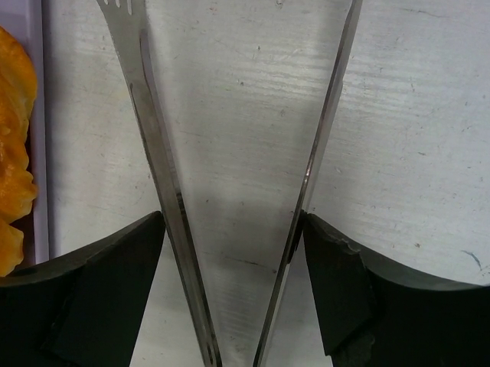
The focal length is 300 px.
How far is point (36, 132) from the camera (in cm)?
15.3
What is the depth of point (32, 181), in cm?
15.7
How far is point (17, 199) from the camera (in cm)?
14.3
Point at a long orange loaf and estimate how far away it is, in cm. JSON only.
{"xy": [17, 74], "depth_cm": 13.0}
